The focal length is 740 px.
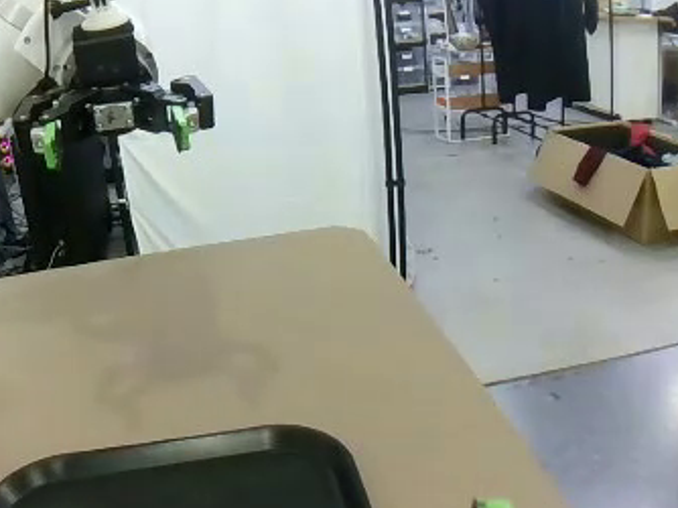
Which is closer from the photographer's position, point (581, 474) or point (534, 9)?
point (581, 474)

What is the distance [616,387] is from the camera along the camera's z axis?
7.198ft

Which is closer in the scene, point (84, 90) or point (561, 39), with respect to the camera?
point (84, 90)

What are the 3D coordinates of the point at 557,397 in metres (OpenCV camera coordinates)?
(0.681, 0.425, 2.191)

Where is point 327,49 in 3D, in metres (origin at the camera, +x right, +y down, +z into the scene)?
(-0.020, -0.613, 2.180)

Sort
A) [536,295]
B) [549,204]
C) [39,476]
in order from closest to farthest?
[39,476] < [536,295] < [549,204]

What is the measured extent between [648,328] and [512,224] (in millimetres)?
1160

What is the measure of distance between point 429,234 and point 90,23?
3.09 m

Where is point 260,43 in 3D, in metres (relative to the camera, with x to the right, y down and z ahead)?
(-0.219, -0.631, 2.155)

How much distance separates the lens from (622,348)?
8.032 feet

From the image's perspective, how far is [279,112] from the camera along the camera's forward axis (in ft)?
7.39

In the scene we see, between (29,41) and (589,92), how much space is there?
4817 mm

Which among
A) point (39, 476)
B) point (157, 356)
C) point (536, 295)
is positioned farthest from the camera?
point (536, 295)

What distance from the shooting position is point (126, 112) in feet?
1.84

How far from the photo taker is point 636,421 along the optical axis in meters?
2.02

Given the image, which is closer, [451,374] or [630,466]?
[451,374]

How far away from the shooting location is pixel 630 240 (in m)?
3.34

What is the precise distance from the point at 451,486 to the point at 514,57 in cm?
474.8

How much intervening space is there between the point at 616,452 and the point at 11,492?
1.81 metres

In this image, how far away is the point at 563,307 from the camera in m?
2.78

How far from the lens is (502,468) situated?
0.46m

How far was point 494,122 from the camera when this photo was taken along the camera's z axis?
5.38 m

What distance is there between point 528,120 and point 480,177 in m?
1.31
